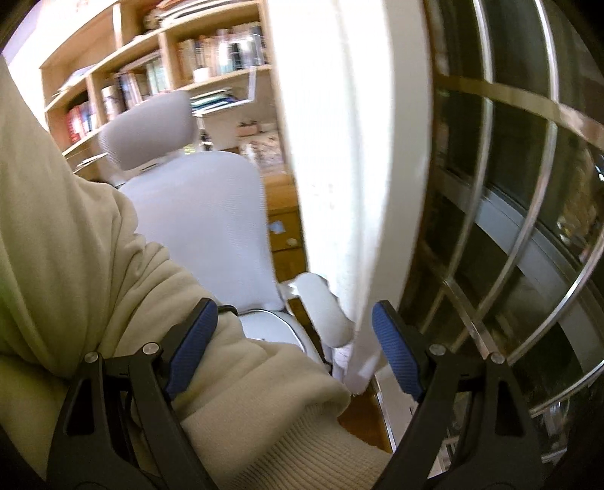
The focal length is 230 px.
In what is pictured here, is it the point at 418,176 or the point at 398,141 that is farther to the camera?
the point at 418,176

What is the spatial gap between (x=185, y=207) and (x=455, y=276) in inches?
22.93

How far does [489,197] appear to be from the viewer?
0.206m

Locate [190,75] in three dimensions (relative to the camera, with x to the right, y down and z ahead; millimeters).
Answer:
(-446, -693, 723)

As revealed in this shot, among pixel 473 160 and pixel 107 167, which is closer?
pixel 473 160

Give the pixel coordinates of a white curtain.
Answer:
[351, 151]

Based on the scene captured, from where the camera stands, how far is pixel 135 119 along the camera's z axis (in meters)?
0.395

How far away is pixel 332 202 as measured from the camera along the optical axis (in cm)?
33.2

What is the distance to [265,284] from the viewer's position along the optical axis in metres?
0.662

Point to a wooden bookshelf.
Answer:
(165, 57)

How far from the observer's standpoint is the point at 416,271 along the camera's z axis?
447 millimetres

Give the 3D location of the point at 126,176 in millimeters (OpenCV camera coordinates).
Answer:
(-1011, -377, 1076)

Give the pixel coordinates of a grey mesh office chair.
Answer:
[199, 226]

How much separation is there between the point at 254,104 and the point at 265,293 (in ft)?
2.705

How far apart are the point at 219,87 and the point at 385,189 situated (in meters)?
0.854

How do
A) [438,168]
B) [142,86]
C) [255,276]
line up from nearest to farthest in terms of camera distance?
[438,168] < [255,276] < [142,86]

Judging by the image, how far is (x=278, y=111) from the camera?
2.854 ft

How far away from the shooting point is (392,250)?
247 millimetres

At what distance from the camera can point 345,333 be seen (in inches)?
17.92

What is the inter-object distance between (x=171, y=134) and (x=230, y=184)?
201mm
